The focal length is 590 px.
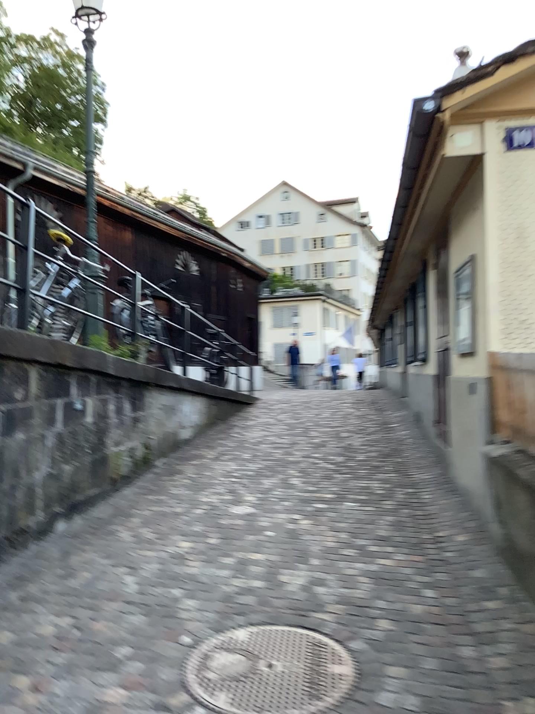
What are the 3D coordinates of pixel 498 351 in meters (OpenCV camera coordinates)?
(1.54, 0.01, 3.93)

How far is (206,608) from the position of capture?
3.01m

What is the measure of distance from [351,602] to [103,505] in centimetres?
243

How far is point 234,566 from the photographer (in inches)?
139

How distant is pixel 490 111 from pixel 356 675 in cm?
355

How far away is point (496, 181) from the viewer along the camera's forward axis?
402 cm

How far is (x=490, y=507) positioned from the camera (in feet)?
11.5

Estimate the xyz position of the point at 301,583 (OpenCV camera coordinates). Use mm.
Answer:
(192, 1296, 3301)

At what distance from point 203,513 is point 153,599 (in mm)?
1464

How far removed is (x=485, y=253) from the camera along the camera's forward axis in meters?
4.16

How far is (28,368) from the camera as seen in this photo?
396cm

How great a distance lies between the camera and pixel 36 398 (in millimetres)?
4055

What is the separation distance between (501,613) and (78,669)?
77.5 inches

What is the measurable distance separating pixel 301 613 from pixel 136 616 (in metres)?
0.81

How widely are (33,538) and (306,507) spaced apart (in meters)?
2.02

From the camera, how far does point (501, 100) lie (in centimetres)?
403

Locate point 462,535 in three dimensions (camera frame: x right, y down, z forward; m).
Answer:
(1.32, 1.25, 3.99)

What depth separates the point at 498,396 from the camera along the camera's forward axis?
3.70 metres
